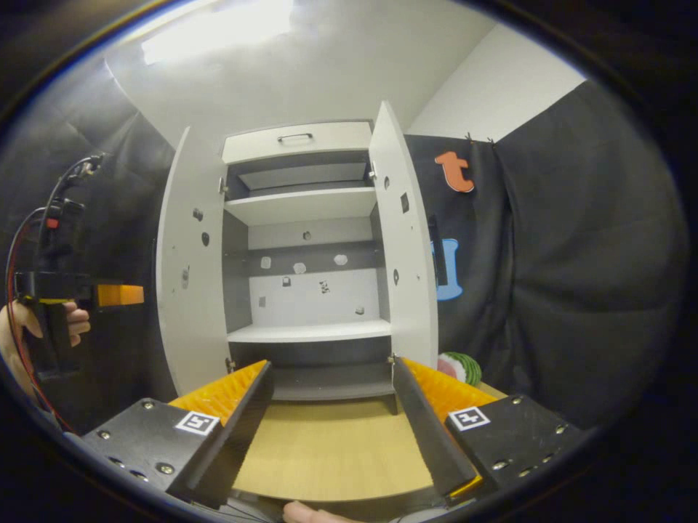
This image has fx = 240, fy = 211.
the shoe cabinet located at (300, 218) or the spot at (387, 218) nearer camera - the spot at (387, 218)
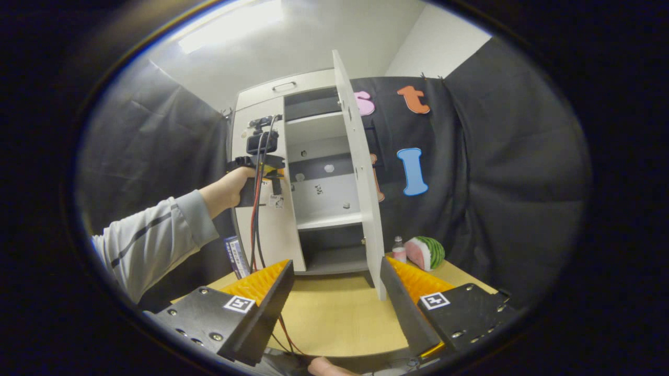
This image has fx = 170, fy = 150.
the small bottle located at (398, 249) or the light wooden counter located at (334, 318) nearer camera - the light wooden counter
